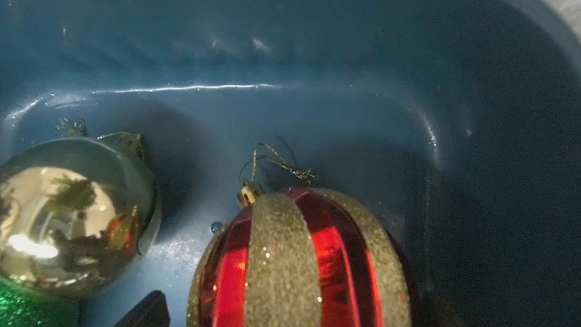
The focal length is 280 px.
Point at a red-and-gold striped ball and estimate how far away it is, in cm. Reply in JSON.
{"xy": [300, 296], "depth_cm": 7.4}
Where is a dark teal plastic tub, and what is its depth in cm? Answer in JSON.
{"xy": [424, 84], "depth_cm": 12.2}
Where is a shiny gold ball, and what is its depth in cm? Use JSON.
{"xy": [65, 221], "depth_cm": 9.8}
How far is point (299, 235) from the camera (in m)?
0.081
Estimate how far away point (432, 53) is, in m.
0.104
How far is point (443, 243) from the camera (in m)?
0.135
